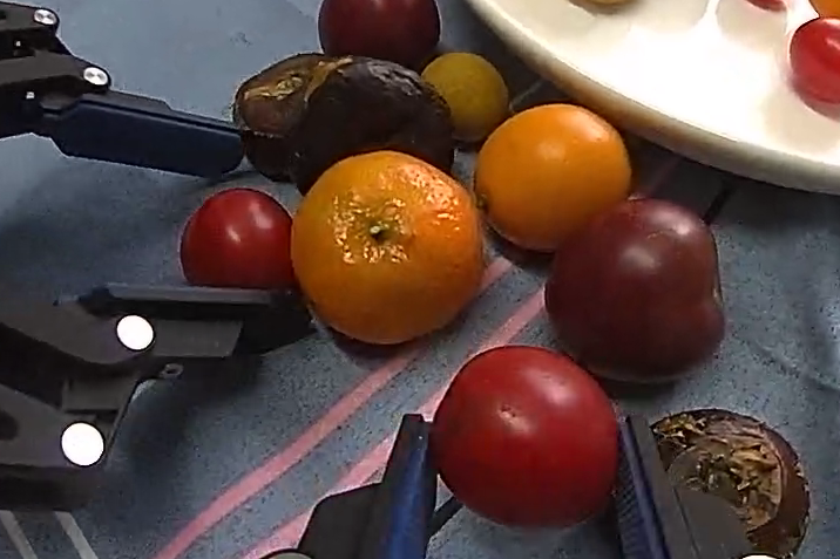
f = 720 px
(1) Is the red tomato at (x=523, y=450) broader than 1 centimeter?
1. No
2. Yes
Solution: 2
(2) quick one: does the red tomato at (x=523, y=450) move right or left to get to the wrinkled brown fruit at (x=740, y=474)?
1. right
2. left
Solution: 1
